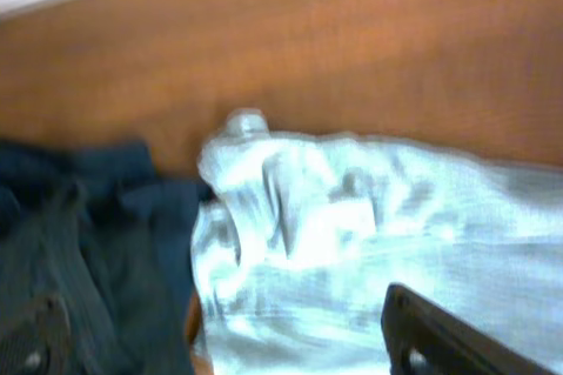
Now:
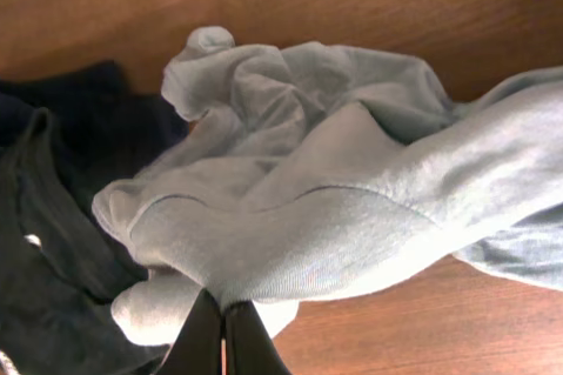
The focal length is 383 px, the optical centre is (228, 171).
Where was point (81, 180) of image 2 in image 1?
[99, 254]
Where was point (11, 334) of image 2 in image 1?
out of view
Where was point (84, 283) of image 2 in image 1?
[81, 360]
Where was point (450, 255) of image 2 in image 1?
out of view
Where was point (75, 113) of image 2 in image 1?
[102, 185]
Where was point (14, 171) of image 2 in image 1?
[37, 235]
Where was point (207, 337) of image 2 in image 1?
on the gripper
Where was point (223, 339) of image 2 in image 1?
on the gripper
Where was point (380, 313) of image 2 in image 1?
out of view
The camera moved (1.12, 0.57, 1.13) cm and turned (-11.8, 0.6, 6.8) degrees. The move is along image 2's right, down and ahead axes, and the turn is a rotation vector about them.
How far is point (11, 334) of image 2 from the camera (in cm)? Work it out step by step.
Match in image 1: out of view, so can't triangulate
Depth by eye ≈ 28.0 cm
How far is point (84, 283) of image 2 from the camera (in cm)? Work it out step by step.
Match in image 1: (81, 360)
Lens distortion: small
Corrected for the turn = (81, 360) rotated by (11.8, -0.6, -6.8) degrees = (105, 285)
Disparity in x = 105 - 84 = 21 px
Pixels from centre = 105 - 228 = -123 px
Depth = (focal length * move right - pixels from centre * move ahead) / disparity = (383 * 1.12 - (-123) * 1.13) / 21 = (428.96 - (-138.99)) / 21 = 567.95 / 21 = 27.0 cm
